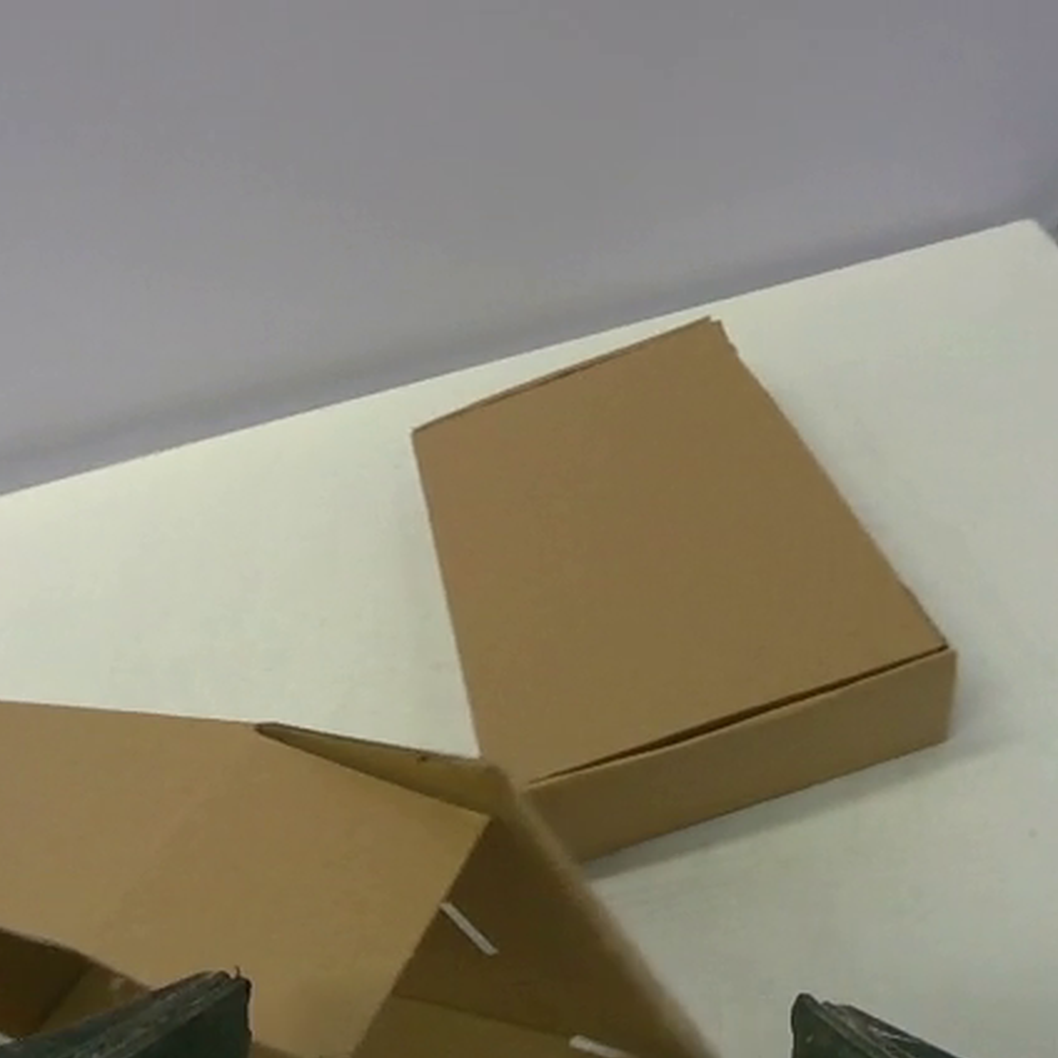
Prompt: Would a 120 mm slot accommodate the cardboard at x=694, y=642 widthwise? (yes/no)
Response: no

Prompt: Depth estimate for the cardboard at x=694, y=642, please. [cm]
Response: It's about 34.7 cm away.

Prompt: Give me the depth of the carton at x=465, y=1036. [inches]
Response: It's roughly 13.4 in from the lens.

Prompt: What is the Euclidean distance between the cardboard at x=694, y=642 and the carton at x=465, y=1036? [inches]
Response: My estimate is 6.2 in.

